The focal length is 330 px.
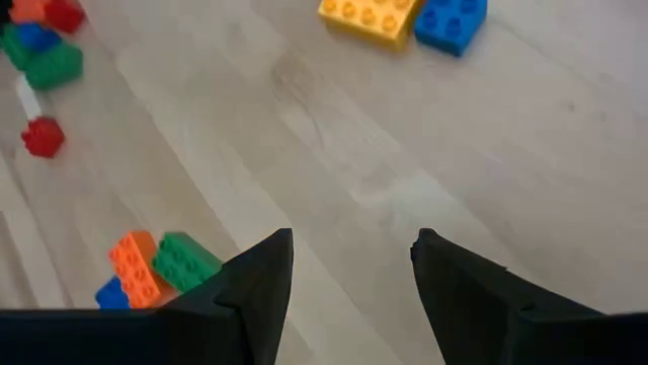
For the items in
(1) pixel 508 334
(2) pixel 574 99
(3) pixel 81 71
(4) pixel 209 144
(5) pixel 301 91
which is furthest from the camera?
(3) pixel 81 71

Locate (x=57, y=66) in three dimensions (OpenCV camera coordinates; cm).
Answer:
(-29.1, -13.0, 35.5)

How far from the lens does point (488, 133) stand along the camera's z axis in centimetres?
19.8

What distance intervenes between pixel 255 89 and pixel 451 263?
0.756 feet

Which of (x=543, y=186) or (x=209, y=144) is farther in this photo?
(x=209, y=144)

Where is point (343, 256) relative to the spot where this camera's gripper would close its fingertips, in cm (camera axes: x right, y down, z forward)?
(0.3, 3.0, 11.5)

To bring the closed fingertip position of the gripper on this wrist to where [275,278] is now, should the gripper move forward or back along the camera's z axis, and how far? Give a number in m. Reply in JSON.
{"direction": "back", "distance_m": 0.031}

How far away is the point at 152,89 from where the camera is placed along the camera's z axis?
318 mm

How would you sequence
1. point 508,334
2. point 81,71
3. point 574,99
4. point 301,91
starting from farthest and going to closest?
point 81,71 → point 301,91 → point 574,99 → point 508,334

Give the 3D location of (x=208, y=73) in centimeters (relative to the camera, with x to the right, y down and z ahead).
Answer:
(-10.3, -10.0, 29.2)

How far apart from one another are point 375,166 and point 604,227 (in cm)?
12.9

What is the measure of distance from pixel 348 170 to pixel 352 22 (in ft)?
0.328

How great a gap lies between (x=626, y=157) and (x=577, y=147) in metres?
0.022

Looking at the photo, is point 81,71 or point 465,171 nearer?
point 465,171

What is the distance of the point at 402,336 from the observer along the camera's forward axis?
0.667ft

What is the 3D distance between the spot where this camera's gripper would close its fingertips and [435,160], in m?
0.121

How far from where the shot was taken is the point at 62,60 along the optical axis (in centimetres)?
35.3

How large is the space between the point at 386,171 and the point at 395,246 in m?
0.049

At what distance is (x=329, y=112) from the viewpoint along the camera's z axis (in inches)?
9.50

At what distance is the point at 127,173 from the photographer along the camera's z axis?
317 mm

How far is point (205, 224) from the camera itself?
0.895ft

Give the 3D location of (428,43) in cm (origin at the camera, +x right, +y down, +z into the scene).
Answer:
(6.8, -9.2, 21.2)

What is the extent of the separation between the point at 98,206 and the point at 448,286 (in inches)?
14.03

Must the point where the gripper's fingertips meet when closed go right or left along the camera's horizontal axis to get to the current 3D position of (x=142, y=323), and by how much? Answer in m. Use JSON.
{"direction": "left", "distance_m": 0.029}

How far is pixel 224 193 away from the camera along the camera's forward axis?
269 mm

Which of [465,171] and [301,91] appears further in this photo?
[301,91]

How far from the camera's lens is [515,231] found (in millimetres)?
186
